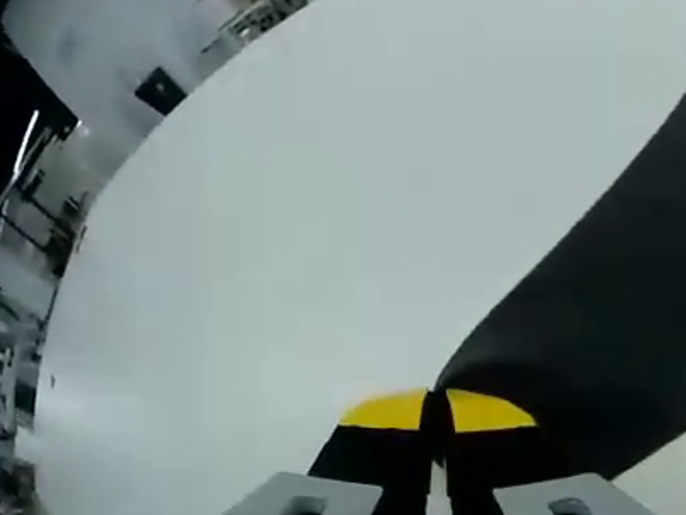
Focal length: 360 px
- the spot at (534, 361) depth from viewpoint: 117mm
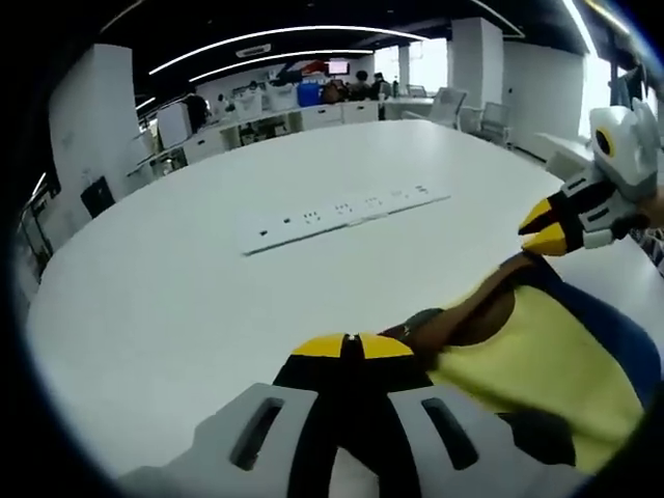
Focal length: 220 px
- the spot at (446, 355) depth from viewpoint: 128mm
